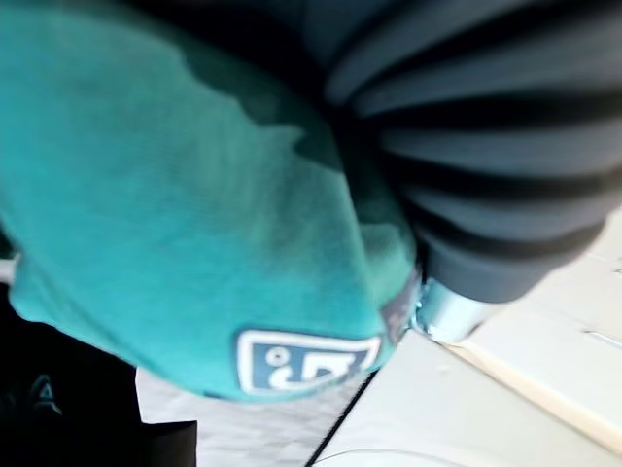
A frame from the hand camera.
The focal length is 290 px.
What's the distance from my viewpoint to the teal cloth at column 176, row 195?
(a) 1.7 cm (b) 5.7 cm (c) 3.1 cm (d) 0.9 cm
b
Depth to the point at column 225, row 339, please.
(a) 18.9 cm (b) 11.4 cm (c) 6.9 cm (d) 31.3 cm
c
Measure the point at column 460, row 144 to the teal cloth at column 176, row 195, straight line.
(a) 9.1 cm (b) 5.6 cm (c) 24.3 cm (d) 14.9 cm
b
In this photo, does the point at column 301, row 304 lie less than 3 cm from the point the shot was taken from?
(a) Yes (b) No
b
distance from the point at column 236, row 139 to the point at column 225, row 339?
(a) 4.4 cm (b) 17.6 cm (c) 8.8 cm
a
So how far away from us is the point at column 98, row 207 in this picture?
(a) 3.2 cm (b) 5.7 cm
b
